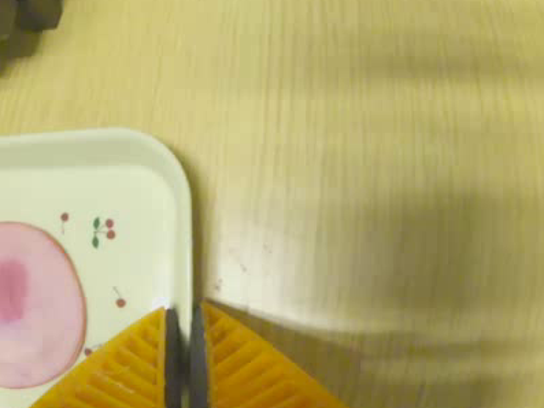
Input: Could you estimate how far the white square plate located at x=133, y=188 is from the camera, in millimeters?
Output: I'd say 158 millimeters.
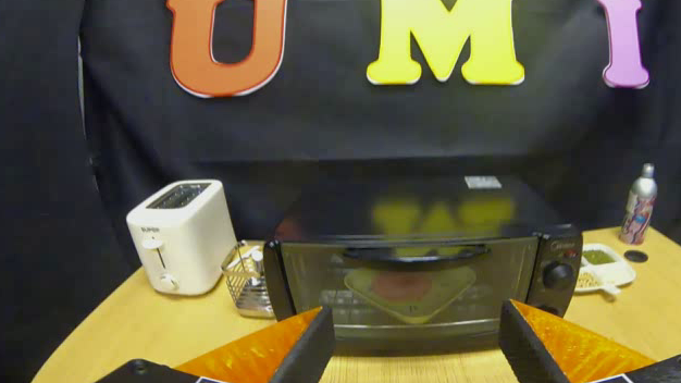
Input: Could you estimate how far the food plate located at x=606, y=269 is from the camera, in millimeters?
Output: I'd say 473 millimeters.
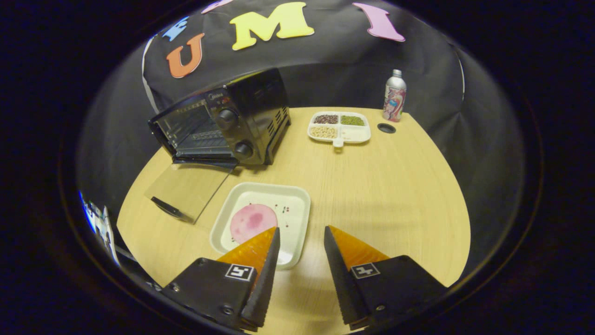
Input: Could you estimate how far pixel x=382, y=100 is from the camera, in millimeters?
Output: I'd say 484 millimeters.
